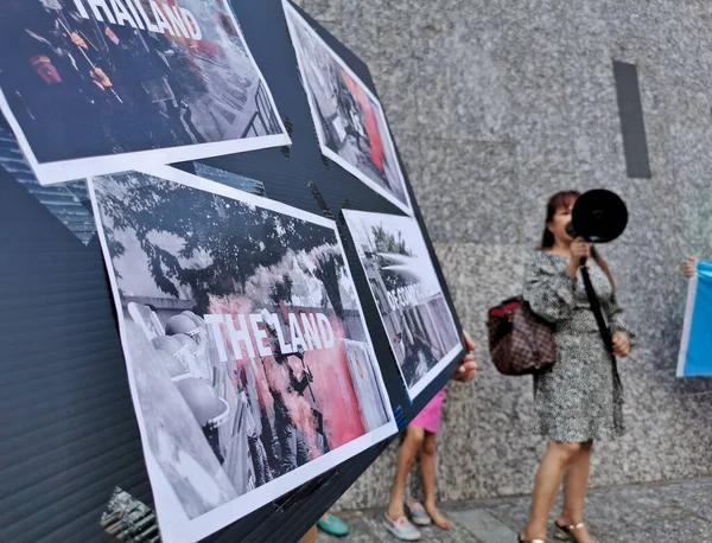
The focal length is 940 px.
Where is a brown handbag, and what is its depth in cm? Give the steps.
Position in the image: (520, 339)
Opposite edges: (500, 305), (540, 372)
Size in pixels = √((540 − 500)² + (372 − 305)²) = 78 px
True size ≈ 36.3 cm
Depth = focal length × true size / size in pixels = 940 × 36.3 / 78 = 437.5 cm
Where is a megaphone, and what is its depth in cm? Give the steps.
Position in the image: (598, 217)
Opposite edges: (566, 228), (627, 208)
Size in pixels = √((627 − 566)² + (228 − 208)²) = 64 px
True size ≈ 24.8 cm
Depth = focal length × true size / size in pixels = 940 × 24.8 / 64 = 364.2 cm
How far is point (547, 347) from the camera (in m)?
4.315
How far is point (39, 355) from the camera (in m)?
2.022
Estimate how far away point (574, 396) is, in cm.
430.7
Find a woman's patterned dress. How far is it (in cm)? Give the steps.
Position in the image: (578, 353)
Opposite edges: (561, 256), (585, 441)
Size in pixels = √((585 − 561)² + (441 − 256)²) = 187 px
True size ≈ 85.7 cm
Depth = focal length × true size / size in pixels = 940 × 85.7 / 187 = 430.8 cm
